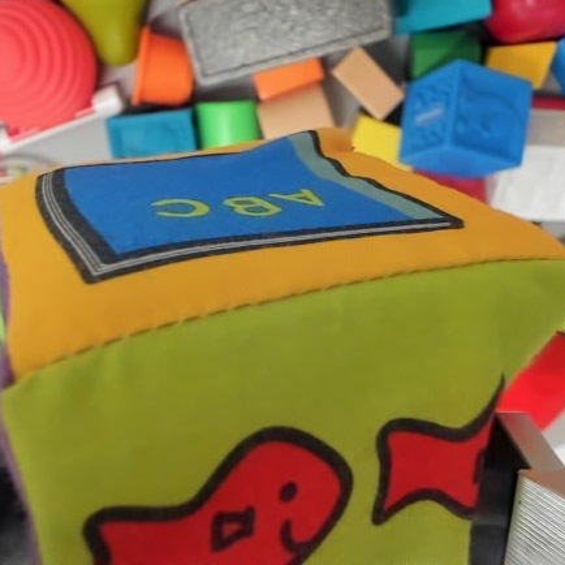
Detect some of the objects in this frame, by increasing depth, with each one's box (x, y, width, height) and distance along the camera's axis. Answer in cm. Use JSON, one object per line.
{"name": "blue toy block", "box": [400, 60, 132, 118], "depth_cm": 38.7}
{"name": "orange wooden block", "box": [332, 48, 73, 72], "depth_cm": 42.2}
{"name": "blue toy block", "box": [105, 109, 93, 50], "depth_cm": 42.5}
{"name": "orange wooden block", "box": [256, 83, 79, 56], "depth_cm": 44.1}
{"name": "orange wooden block", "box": [253, 59, 71, 41], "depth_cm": 44.4}

